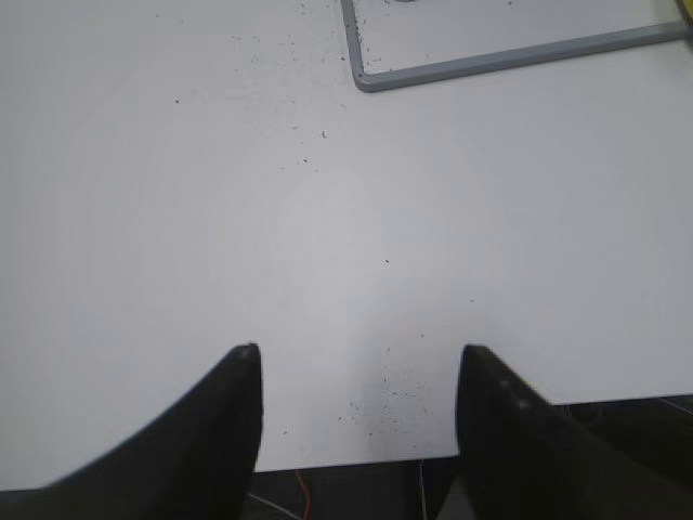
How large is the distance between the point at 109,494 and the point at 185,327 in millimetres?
293

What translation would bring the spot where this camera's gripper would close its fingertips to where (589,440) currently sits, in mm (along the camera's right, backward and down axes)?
(34, 38, -3)

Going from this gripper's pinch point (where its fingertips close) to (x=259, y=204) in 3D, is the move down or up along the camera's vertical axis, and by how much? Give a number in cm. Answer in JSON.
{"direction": "up", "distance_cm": 5.9}

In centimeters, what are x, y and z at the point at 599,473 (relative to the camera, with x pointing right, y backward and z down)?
(3.3, -7.2, 3.1)

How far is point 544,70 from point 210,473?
351mm

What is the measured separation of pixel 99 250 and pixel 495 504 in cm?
33.1

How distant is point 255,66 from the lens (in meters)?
0.38

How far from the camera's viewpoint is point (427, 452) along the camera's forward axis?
32.1 centimetres

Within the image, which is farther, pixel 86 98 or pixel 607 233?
pixel 86 98

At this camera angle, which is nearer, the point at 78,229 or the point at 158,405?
the point at 158,405

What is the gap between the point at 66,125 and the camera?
1.239ft

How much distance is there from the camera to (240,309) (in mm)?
345

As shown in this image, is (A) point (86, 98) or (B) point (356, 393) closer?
(B) point (356, 393)

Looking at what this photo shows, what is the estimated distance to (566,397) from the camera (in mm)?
321

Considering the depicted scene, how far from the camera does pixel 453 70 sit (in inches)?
14.07

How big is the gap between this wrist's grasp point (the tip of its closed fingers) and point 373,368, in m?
0.22

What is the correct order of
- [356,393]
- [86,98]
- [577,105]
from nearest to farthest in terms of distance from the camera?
[356,393], [577,105], [86,98]

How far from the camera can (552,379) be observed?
323mm

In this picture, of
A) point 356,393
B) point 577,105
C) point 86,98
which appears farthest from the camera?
point 86,98

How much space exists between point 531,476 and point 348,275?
0.27 meters

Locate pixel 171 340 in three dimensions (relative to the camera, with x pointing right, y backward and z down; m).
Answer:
(-0.115, -0.345, 0.062)

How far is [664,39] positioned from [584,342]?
0.21m

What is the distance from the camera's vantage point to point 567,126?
352mm

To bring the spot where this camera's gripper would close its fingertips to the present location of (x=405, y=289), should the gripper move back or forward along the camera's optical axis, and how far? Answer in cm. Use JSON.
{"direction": "forward", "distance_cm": 22.0}

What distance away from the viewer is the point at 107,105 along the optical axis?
378mm

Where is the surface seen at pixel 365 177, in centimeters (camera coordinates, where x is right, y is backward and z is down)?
(1.1, -35.6, -4.5)

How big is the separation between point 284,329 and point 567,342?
0.577 feet
